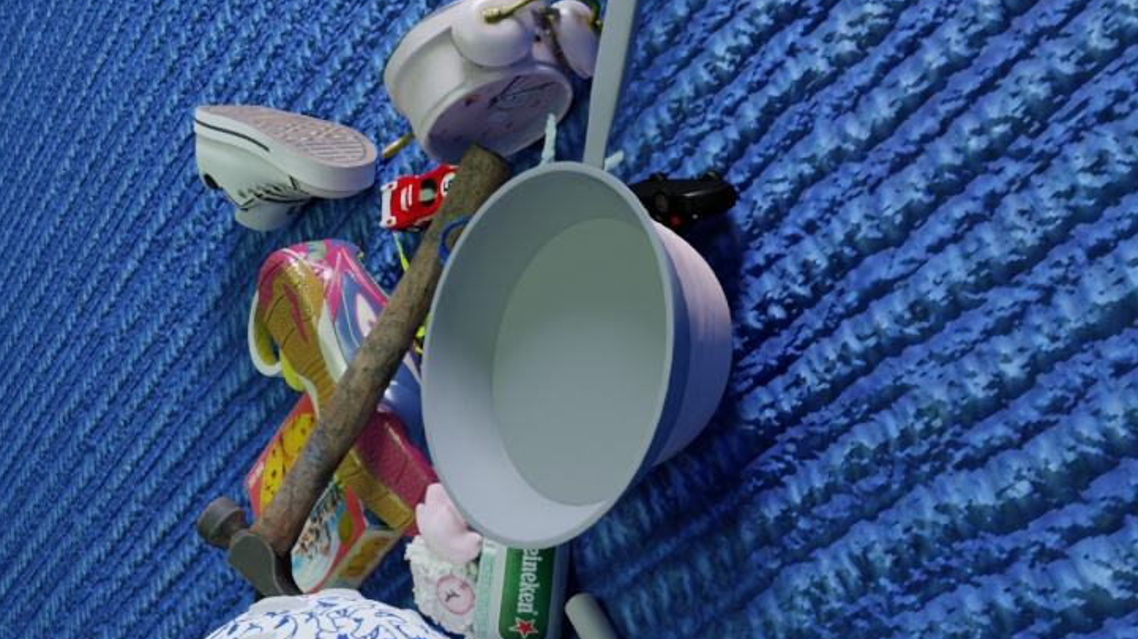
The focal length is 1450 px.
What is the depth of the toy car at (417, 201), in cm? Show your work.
Endpoints: (381, 194), (455, 171)
Physical span ~ 5.6 cm
Span in pixels = sqrt((455 - 381)**2 + (194 - 171)**2) = 77 px
Distance from the camera = focal length * physical span / span in pixels = 1450 * 5.6 / 77 = 105.5 cm
